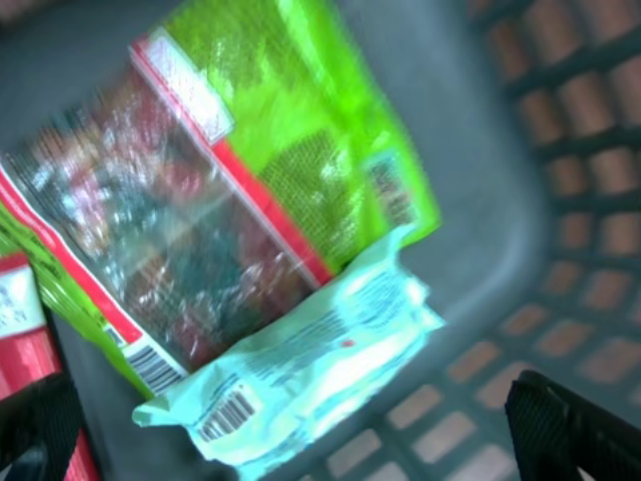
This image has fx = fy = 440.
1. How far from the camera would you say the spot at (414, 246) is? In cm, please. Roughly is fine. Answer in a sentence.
That's 23 cm.
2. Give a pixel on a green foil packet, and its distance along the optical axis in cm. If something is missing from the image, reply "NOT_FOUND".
(269, 174), 19 cm
